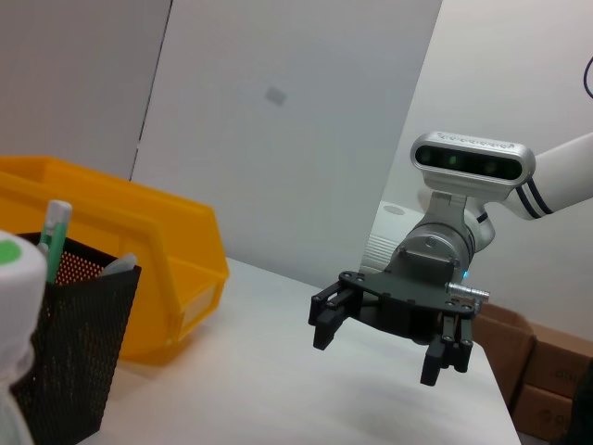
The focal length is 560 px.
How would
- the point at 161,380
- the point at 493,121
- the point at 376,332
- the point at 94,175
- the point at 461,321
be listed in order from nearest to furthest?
the point at 461,321, the point at 161,380, the point at 94,175, the point at 376,332, the point at 493,121

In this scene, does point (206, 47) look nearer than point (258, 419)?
No

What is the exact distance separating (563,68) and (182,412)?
2.82 meters

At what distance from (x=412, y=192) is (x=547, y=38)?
94.3 cm

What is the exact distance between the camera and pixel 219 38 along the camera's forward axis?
87.5 cm

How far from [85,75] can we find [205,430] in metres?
0.51

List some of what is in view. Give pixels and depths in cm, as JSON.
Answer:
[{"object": "pen holder", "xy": [65, 362], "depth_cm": 30.3}]

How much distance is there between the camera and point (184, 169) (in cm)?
91.2

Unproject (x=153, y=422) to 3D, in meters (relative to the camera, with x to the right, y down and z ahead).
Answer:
(-0.092, 0.133, 0.384)

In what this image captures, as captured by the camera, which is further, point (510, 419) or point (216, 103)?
point (216, 103)

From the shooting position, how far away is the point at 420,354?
2.258 ft

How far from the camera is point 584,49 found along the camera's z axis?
267.3 cm

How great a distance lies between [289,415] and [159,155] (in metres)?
0.57

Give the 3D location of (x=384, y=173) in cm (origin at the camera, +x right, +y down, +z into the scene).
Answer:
(14.5, -8.0, 87.2)

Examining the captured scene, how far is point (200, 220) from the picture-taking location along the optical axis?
55.4cm

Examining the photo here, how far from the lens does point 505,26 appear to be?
8.855ft

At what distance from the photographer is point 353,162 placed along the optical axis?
34.55 inches

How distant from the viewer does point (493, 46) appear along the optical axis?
2.73 m
